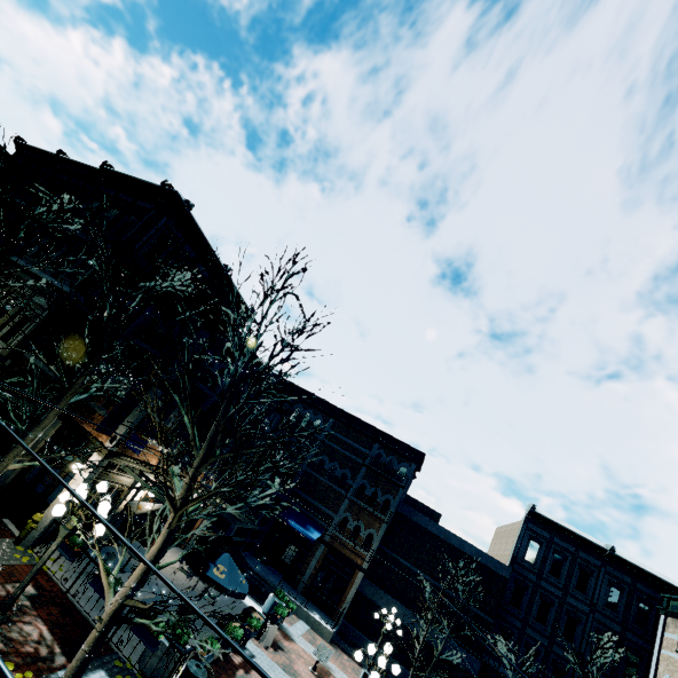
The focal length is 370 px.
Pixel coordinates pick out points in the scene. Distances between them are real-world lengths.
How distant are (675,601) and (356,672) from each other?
18.0 metres

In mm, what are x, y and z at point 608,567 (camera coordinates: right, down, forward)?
(17993, 15389, 25059)

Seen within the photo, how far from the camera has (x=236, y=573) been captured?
1307cm

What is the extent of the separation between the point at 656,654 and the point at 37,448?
31805 millimetres

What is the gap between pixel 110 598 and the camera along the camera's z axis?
707 cm

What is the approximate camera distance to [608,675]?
74.0ft

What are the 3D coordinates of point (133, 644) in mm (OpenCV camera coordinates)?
(-5822, 8643, 10132)

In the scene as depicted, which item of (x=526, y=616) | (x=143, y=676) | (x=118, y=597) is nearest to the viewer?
(x=118, y=597)

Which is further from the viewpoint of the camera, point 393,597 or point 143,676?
point 393,597

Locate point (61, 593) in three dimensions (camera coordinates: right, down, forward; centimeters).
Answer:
(-796, 732, 1021)

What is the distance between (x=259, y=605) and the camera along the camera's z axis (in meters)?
19.0

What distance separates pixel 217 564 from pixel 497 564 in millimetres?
20590

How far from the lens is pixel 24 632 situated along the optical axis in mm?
8226

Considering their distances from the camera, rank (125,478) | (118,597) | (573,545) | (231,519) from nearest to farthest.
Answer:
(118,597), (125,478), (231,519), (573,545)

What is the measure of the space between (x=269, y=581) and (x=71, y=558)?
48.4 feet

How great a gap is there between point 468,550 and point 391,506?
610 centimetres

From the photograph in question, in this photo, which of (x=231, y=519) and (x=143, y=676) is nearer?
(x=143, y=676)

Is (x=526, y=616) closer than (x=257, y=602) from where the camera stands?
No

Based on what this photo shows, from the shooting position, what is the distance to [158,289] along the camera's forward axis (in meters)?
11.9

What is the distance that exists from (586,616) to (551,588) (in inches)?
88.8

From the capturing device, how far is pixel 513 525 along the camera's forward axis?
3309 centimetres

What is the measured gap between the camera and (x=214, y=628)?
2.13 meters

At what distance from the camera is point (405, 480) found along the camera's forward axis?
2612cm
